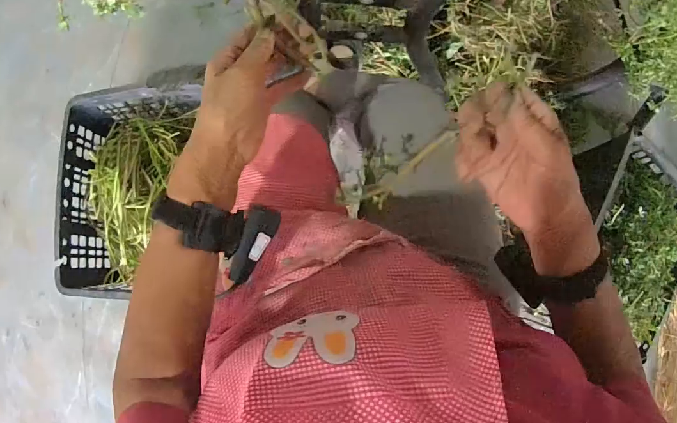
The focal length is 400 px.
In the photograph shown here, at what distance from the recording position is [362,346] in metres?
0.23

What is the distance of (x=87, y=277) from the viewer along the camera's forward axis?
765mm

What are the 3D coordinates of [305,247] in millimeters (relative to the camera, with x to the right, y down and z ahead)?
(-33, 35, 391)

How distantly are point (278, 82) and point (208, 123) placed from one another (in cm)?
9.2

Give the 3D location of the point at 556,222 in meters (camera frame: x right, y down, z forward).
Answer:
(0.166, 0.010, 0.267)

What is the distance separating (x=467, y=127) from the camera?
10.27 inches

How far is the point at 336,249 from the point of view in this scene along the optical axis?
0.37 meters

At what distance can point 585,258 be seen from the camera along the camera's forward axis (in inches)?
10.69

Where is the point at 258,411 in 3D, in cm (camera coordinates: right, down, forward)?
(-4.3, 10.9, 19.2)

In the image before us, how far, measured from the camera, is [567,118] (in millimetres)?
1043

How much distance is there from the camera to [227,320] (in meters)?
0.37

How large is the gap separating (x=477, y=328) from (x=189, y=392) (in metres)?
0.22

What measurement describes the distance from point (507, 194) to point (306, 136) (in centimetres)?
29.2

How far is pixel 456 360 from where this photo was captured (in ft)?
0.73

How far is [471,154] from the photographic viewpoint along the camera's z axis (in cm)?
25.9
